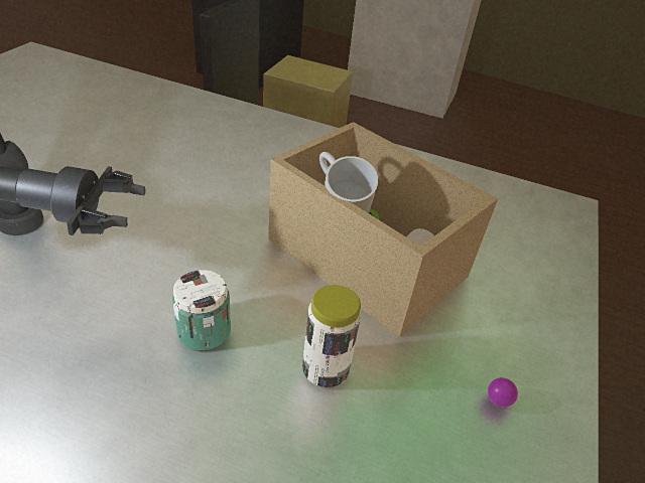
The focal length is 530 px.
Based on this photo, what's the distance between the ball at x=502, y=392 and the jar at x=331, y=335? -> 25.3 cm
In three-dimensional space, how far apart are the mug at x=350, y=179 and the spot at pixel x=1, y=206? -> 58.2 cm
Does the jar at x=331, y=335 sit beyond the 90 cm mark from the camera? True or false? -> false
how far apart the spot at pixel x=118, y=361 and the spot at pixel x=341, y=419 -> 31.7 cm
